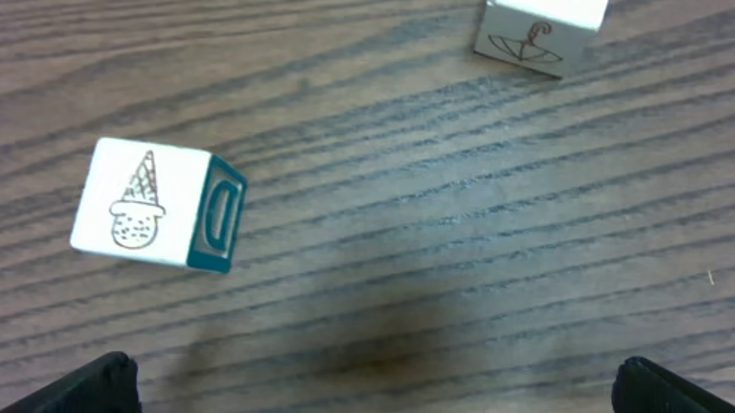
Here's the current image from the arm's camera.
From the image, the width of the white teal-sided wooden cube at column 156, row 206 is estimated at 0.040 metres.
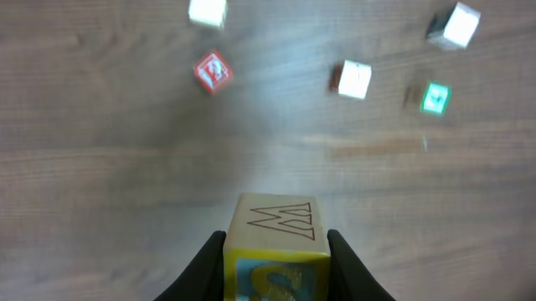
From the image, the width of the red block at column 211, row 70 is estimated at 0.033 metres.
